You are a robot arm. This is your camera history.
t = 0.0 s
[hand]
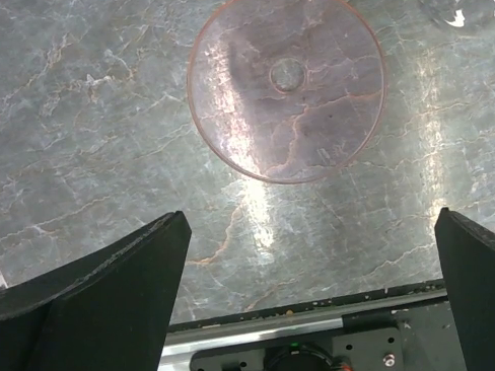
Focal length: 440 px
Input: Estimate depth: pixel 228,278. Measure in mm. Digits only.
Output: 405
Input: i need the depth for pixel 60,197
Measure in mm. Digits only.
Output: 392
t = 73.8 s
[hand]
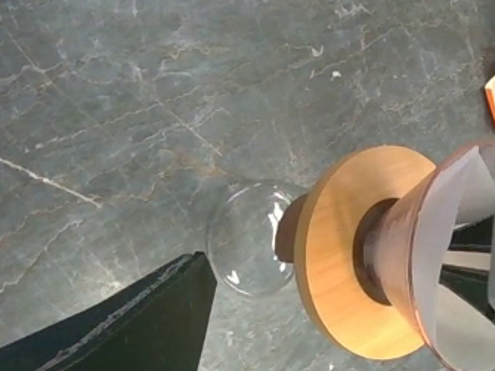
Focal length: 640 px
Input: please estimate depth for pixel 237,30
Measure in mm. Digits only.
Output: 474
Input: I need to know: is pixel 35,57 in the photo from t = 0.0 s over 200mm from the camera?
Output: yes
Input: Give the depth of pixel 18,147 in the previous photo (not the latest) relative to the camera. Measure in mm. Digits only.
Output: 380
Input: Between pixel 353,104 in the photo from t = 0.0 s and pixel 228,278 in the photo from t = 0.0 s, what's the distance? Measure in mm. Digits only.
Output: 190
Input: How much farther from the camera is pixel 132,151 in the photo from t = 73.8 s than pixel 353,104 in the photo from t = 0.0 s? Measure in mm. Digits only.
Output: 92
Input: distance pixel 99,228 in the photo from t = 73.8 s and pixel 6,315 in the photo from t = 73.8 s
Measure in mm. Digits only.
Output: 70
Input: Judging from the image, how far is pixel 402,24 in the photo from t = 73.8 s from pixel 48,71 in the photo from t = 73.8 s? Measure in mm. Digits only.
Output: 299
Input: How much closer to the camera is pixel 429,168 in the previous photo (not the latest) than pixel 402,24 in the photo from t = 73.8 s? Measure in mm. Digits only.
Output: 197
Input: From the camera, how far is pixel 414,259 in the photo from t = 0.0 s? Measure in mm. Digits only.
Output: 386
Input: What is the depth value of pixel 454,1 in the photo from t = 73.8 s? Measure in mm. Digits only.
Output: 587
